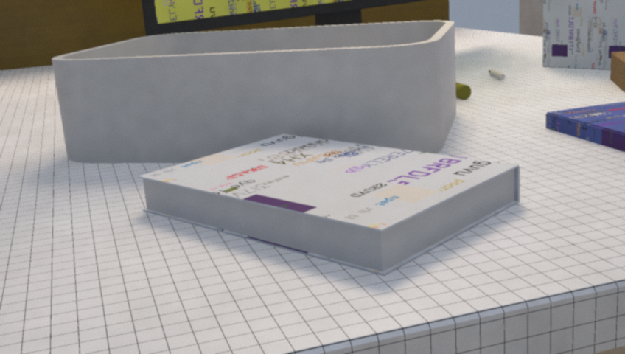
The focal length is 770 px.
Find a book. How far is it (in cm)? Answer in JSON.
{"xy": [335, 198], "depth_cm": 36.4}
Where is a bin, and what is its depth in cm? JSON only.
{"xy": [259, 91], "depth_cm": 51.1}
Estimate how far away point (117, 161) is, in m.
0.552
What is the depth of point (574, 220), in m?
0.371
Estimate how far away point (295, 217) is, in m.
0.352
